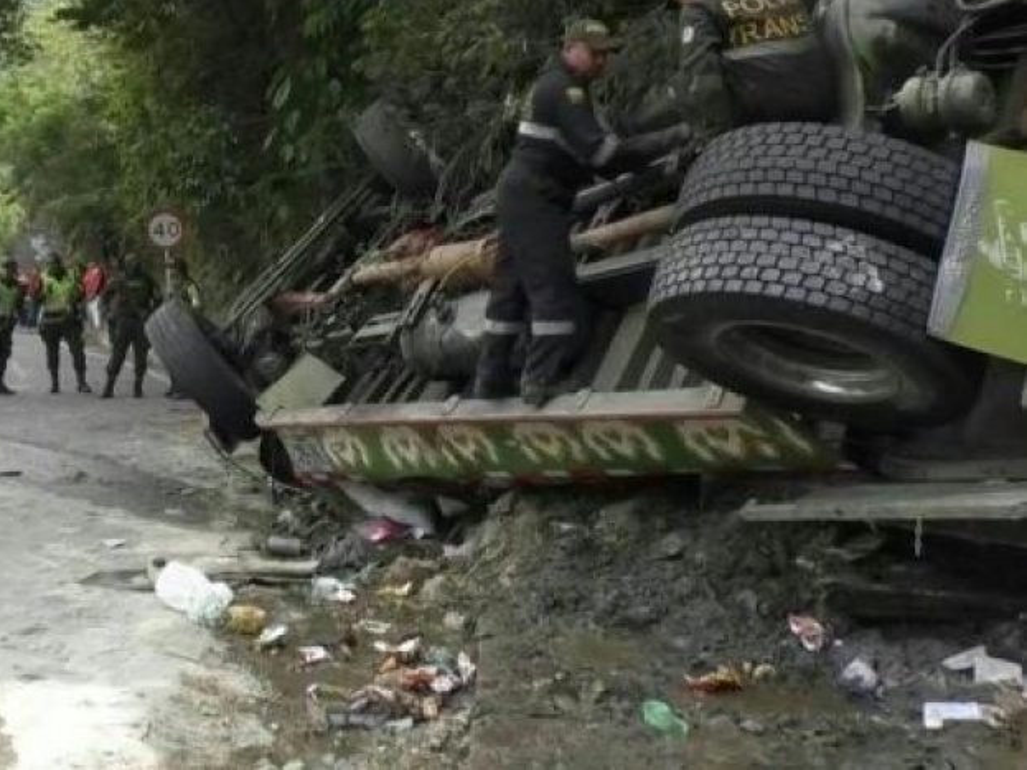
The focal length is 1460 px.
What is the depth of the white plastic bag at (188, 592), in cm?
648.0
